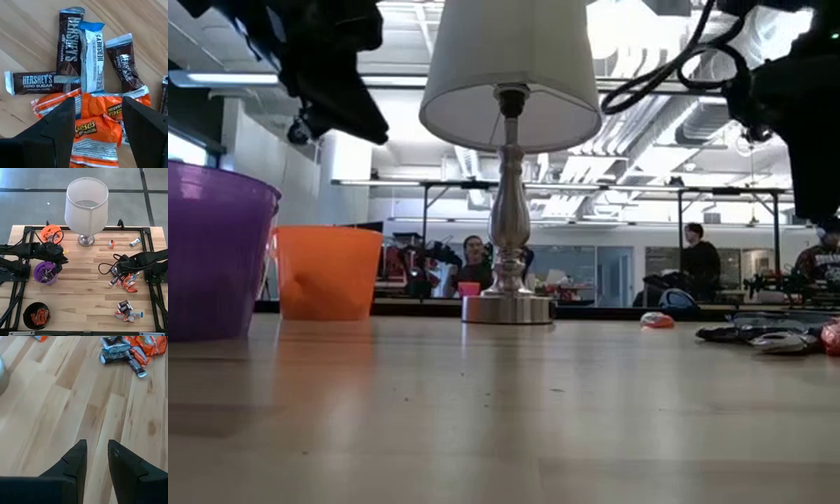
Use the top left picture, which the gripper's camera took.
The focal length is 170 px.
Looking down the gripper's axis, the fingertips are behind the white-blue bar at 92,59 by 8.6 cm.
